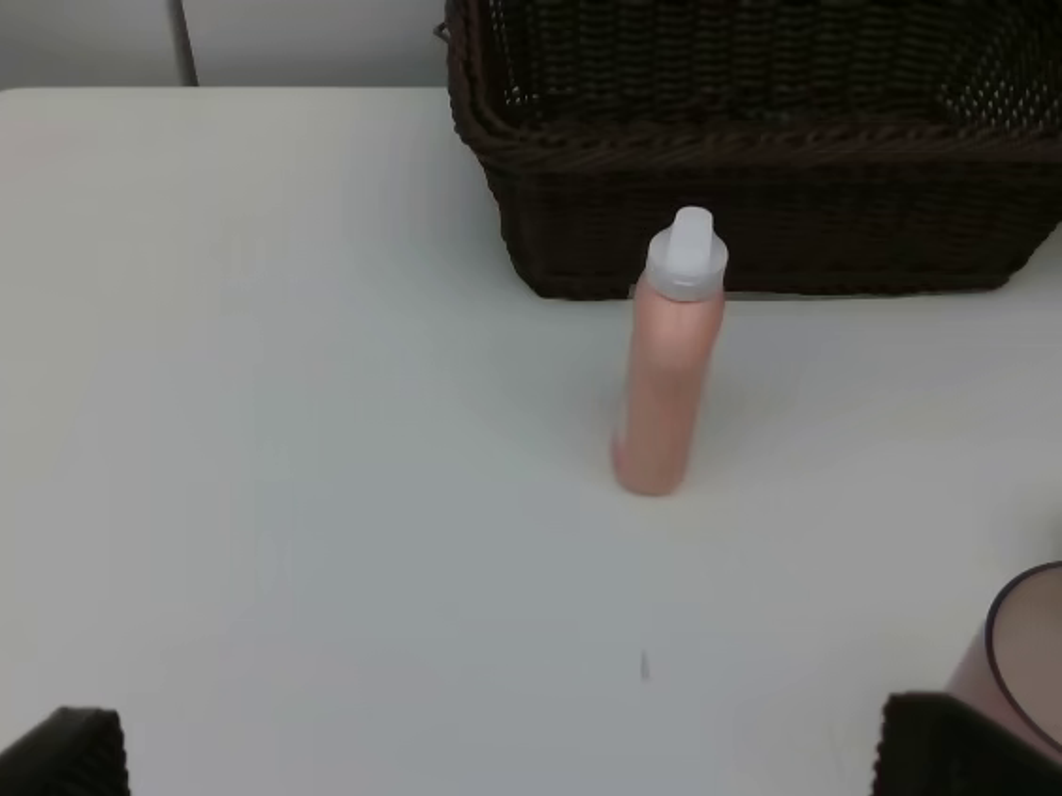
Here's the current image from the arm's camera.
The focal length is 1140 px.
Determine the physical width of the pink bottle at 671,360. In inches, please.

about 1.1 in

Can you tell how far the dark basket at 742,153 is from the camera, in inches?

about 18.1 in

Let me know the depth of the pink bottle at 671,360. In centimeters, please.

about 40.8 cm

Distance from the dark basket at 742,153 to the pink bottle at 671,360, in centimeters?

about 10.8 cm

